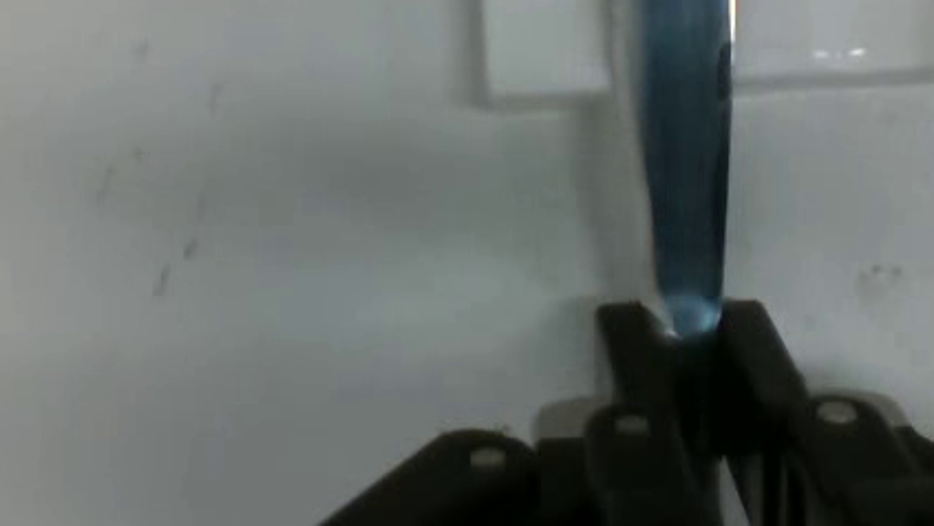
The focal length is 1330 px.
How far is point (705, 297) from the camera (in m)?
0.19
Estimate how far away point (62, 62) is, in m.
0.23
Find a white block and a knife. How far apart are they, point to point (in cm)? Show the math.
White block: at (857, 5), depth ≈ 19.1 cm
Knife: at (683, 27), depth ≈ 17.9 cm
Offset in the image plane ≈ 2.7 cm
Depth offset = 19.1 - 17.9 = 1.2 cm
Distance = √(offset in the image plane² + depth offset²) = √(2.7² + 1.2²) = 3.0 cm
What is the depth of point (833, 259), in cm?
20.6
